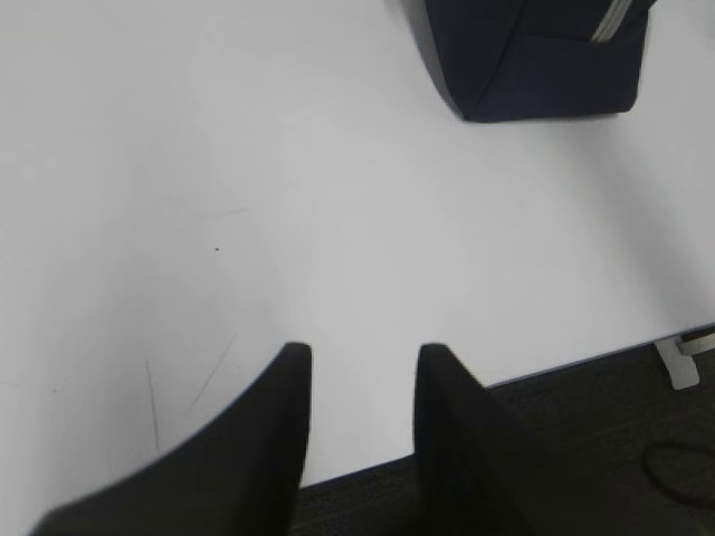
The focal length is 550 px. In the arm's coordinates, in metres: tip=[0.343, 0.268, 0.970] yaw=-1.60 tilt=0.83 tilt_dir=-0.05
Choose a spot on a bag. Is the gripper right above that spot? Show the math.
Bag: pixel (517, 58)
Spot straight below the gripper: (351, 476)
Gap right in the picture ≈ 0.107 m
Gap up in the picture ≈ 0.260 m
Picture right, in the arm's axes = (cos(yaw), sin(yaw)) = (cos(-1.60), sin(-1.60)) = (-0.029, -1.000)
Picture up, in the arm's axes = (-sin(yaw), cos(yaw)) = (1.000, -0.029)
Move = gap right × picture right + gap up × picture up = 0.107 × (-0.029, -1.000) + 0.260 × (1.000, -0.029) = (0.257, -0.115) m
Target = tip + move = (0.343, 0.268) + (0.257, -0.115) = (0.600, 0.153) m
Length of the move = √(0.257² + (-0.115)²) = 0.282 m
Lined up (within 0.02 m)? 0.282 ≥ 0.02, so no
